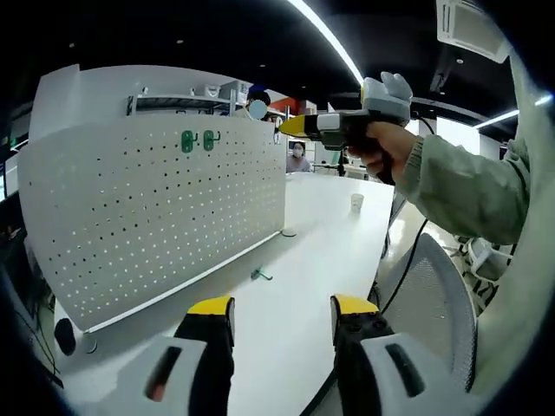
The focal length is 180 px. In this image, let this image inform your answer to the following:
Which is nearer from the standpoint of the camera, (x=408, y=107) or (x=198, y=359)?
(x=198, y=359)

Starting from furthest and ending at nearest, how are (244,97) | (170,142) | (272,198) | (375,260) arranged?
(244,97) → (272,198) → (375,260) → (170,142)

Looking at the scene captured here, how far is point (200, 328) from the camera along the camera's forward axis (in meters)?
0.068

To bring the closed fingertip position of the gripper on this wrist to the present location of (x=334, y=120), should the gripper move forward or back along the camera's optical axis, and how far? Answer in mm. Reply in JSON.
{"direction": "forward", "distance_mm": 66}

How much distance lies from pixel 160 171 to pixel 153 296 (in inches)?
10.39

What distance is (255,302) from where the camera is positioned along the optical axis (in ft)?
1.134

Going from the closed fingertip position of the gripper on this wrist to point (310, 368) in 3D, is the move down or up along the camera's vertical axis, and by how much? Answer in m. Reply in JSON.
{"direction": "down", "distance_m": 0.190}

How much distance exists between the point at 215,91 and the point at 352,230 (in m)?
2.818

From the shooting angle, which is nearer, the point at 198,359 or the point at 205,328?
the point at 198,359

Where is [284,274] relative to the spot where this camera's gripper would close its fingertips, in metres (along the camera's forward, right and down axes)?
(0.312, 0.013, 0.104)

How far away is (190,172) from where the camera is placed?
33.1cm

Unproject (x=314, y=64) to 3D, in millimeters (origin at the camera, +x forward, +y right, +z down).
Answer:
(2873, 707, -3071)

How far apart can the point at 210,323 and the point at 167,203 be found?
30.0 cm

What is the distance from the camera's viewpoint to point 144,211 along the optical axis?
265 millimetres

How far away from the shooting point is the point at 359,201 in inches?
34.24

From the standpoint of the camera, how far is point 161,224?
0.300 m

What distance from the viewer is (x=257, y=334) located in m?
0.266

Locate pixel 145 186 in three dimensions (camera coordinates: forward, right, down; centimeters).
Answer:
(25.8, -23.8, -4.4)

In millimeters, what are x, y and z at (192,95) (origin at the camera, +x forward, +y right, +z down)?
(1896, -1186, -1559)

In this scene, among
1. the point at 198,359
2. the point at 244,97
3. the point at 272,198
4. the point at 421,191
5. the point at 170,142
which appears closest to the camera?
the point at 198,359

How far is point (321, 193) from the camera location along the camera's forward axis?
1.221 meters

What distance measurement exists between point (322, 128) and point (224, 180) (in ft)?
0.904

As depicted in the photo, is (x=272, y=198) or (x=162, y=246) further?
(x=272, y=198)

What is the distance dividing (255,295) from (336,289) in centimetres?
18.3

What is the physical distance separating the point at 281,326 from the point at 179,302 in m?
0.219

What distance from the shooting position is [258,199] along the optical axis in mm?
527

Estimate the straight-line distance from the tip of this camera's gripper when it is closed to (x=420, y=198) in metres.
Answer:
0.180
